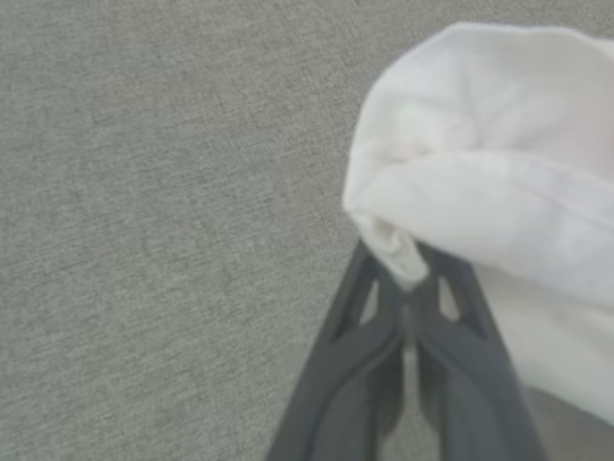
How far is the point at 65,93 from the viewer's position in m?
0.255

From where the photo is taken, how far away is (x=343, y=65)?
0.251 metres

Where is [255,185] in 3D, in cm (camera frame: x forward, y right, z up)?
(22.9, -1.7, 1.6)

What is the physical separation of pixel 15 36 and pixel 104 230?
0.336ft

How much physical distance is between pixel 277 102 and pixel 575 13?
5.20 inches

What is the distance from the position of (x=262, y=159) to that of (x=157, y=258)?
48 mm

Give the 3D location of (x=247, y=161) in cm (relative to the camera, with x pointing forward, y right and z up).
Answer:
(23.3, -2.0, 2.4)

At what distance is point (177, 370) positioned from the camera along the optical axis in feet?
0.663

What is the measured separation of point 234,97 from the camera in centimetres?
24.8

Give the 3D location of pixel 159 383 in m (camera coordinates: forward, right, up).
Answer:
(0.201, -0.041, -0.044)

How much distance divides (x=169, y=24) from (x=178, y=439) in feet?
0.526

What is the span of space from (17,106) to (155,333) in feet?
0.348

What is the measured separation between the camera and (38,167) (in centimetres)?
24.0

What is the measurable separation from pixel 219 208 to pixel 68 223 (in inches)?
1.88

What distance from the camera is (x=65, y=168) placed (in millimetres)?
239

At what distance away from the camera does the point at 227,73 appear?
0.253 metres

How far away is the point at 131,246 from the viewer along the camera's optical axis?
8.75 inches

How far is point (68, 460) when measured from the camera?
0.194 meters
